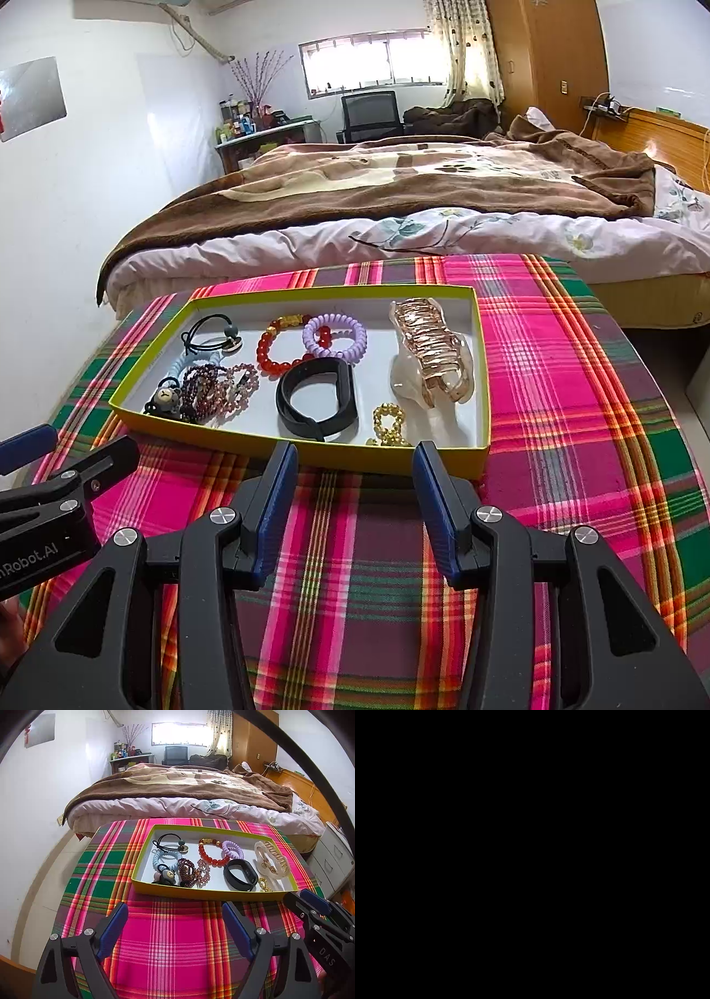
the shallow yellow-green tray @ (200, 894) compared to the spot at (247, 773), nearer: the shallow yellow-green tray @ (200, 894)
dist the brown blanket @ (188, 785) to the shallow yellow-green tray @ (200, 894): 0.796 m
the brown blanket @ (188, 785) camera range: 0.759 m
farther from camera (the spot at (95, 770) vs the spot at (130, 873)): the spot at (95, 770)
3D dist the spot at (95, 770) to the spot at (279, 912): 2.327 m
